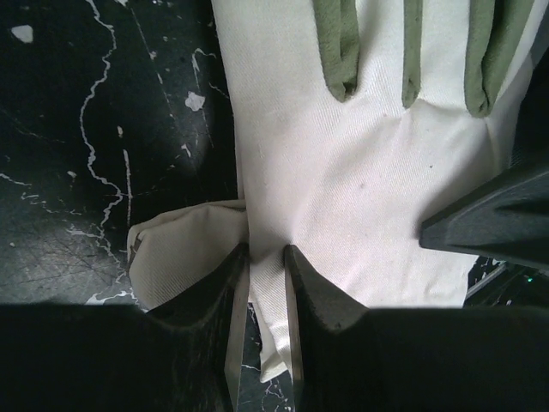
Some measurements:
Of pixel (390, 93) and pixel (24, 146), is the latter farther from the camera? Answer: No.
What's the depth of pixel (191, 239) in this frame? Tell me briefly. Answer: Roughly 0.127 m from the viewpoint.
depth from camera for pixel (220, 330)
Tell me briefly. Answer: 0.067 m or so.
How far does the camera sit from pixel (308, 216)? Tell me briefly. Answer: Somewhere near 0.143 m.
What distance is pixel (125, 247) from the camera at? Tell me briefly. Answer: Its depth is about 0.127 m.
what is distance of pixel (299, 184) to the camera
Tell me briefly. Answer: It's roughly 0.134 m from the lens.
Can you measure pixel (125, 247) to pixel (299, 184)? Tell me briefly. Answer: ~0.071 m
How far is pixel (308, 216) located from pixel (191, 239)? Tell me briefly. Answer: ~0.049 m
